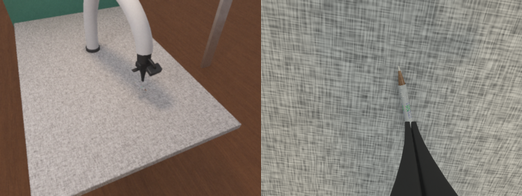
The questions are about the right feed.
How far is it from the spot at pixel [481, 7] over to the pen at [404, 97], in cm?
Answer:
9.4 centimeters
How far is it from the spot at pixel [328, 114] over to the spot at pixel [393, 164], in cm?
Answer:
9.0 centimeters
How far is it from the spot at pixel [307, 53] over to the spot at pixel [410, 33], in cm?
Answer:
9.1 centimeters
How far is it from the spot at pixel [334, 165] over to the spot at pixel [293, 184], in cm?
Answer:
6.3 centimeters
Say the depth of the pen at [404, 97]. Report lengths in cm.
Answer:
14.5 centimeters
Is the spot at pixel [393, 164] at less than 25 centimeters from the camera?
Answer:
yes
